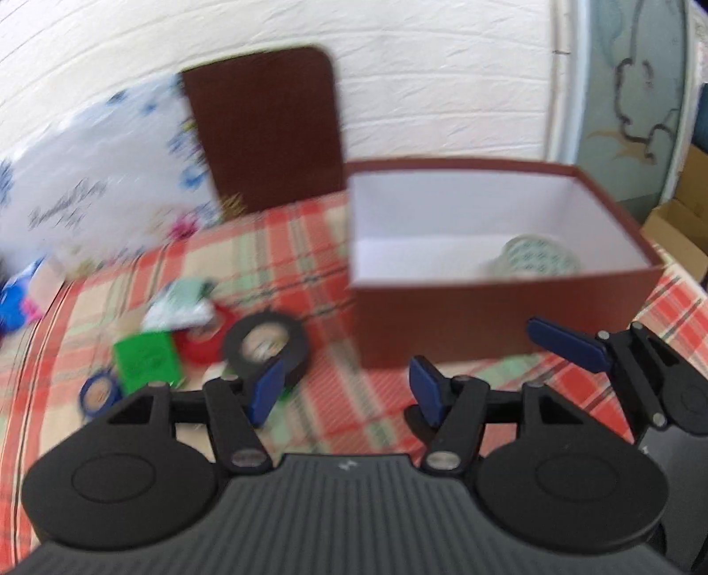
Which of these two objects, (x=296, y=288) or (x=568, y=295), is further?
(x=296, y=288)

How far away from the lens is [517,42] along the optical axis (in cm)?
43.7

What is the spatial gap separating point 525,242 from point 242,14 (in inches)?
18.26

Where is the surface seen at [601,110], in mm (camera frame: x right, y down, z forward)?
(660, -445, 562)

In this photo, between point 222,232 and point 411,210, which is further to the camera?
point 222,232

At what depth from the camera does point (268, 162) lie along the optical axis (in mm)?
449

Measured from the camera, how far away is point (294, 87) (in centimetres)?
39.3

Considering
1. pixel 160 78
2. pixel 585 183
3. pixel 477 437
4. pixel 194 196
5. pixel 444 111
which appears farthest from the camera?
pixel 444 111

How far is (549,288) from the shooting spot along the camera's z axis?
190 millimetres

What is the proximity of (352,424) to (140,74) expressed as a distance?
1.631ft

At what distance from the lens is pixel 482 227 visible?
373 mm

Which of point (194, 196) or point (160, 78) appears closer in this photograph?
point (160, 78)

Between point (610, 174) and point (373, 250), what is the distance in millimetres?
892

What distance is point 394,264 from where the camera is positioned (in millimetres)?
361

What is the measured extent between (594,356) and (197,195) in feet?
1.624

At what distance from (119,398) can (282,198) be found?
362 mm

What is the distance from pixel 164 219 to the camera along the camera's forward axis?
1.455 ft

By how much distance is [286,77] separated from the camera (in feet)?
1.248

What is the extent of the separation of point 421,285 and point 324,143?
346 millimetres

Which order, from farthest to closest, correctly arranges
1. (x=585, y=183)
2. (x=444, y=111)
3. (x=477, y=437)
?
(x=444, y=111) > (x=585, y=183) > (x=477, y=437)

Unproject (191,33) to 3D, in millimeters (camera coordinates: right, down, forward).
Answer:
(-207, -339, 313)

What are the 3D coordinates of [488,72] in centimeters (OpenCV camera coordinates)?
(26.5, -38.8, 47.1)

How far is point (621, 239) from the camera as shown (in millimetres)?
244
